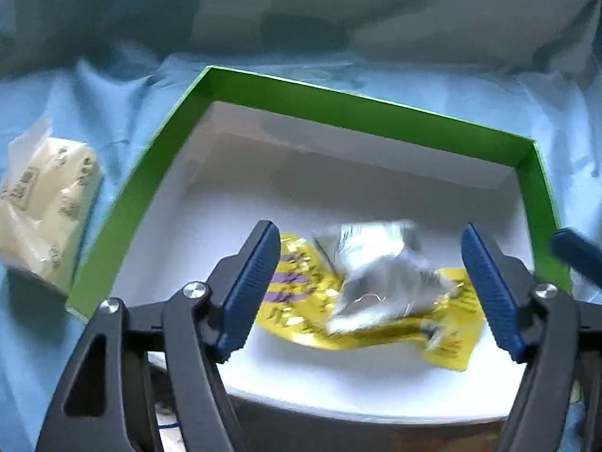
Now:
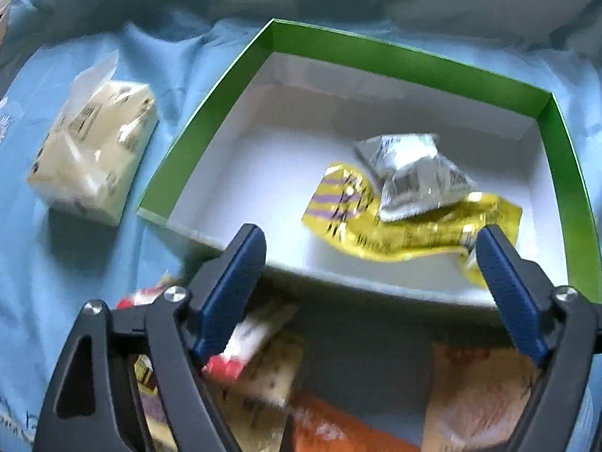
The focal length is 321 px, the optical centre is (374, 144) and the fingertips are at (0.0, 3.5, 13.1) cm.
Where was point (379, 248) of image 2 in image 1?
[328, 336]
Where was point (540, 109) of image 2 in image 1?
[519, 158]
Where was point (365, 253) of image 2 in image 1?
[313, 341]
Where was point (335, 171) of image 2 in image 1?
[282, 243]
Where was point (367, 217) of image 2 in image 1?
[315, 301]
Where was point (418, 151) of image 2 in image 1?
[382, 245]
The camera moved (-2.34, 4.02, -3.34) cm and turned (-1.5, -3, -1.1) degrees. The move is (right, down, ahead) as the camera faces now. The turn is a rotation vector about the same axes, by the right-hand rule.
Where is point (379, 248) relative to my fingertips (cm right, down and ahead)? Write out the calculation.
Same point in image 1: (328, 336)
Lens distortion: too large to triangulate
Depth by eye ≈ 20.0 cm
Right of the camera ≈ 0.3 cm
Down from the camera ≈ 6.7 cm
Offset = (right, down, depth) − fingertips = (0.3, 6.7, 20.0) − (0.0, 3.5, 13.1) = (0.3, 3.2, 6.9) cm
If I closed now, would that point be between the fingertips? no
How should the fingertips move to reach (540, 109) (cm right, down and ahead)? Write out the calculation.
Same point in image 1: (519, 158)
Lens distortion: too large to triangulate
Depth by eye ≈ 27.7 cm
Right of the camera ≈ 15.8 cm
Down from the camera ≈ -3.3 cm
Offset = (right, down, depth) − fingertips = (15.8, -3.3, 27.7) − (0.0, 3.5, 13.1) = (15.8, -6.8, 14.6) cm
If I closed now, would that point be between the fingertips? no
